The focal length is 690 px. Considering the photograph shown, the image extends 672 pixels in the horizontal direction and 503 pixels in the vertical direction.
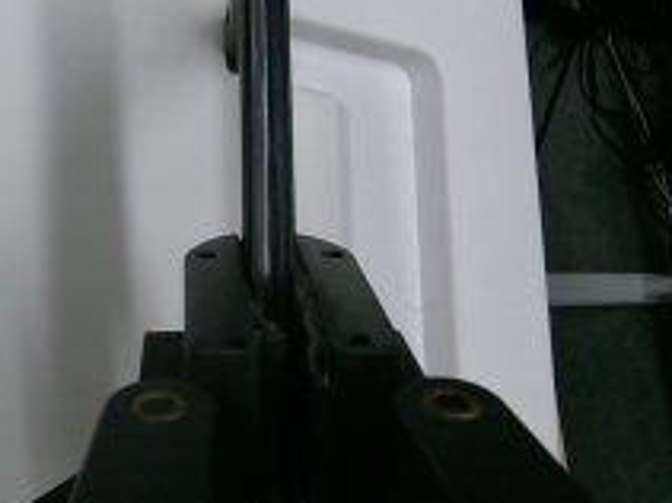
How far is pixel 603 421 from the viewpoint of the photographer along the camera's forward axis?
1586 mm

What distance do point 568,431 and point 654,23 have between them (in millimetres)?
1031

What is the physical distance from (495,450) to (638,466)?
1.743m

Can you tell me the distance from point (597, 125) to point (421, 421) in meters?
1.789

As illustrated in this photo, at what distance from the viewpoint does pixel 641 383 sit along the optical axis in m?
1.691

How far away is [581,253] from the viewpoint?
63.62 inches

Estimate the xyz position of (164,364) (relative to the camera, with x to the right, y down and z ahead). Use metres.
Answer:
(-0.022, 0.015, 0.087)

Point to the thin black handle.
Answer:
(262, 103)

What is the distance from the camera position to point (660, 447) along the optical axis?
1.698 m

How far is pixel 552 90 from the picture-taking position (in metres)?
1.642

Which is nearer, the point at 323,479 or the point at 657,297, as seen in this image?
the point at 323,479

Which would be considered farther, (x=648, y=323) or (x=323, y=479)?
(x=648, y=323)

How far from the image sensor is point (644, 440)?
166.4 centimetres

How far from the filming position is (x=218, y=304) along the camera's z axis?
8.7 centimetres

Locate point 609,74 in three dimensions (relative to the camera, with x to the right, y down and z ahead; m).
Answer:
(0.641, -0.424, 1.795)

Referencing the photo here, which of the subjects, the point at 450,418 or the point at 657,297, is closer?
the point at 450,418

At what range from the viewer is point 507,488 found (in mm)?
63
